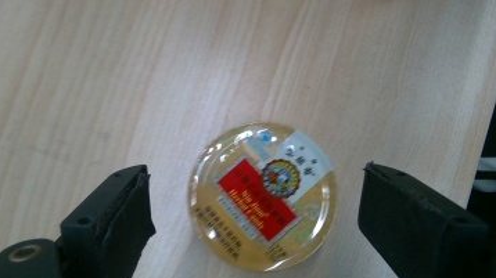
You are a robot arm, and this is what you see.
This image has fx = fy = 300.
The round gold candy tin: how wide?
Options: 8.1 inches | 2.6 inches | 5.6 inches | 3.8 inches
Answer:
2.6 inches
